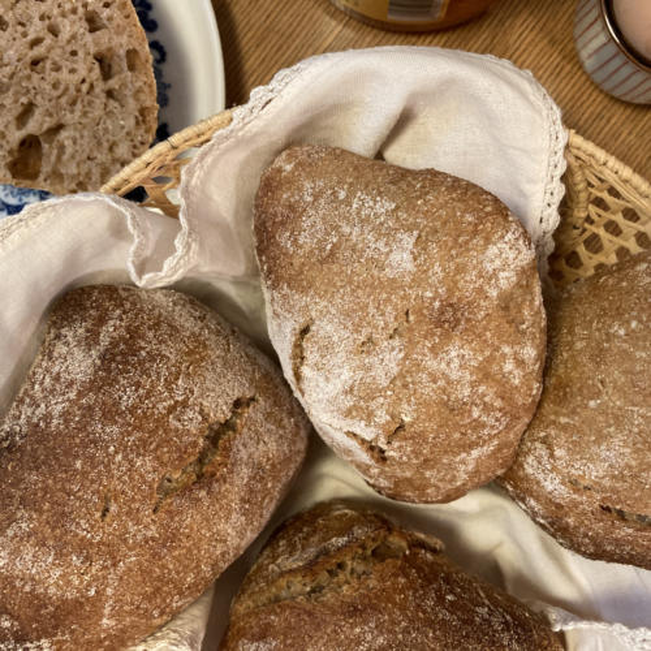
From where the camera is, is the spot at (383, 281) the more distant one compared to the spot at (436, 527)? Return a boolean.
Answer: false
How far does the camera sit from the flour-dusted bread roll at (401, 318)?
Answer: 0.298 metres
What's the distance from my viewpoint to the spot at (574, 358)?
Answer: 0.314 metres
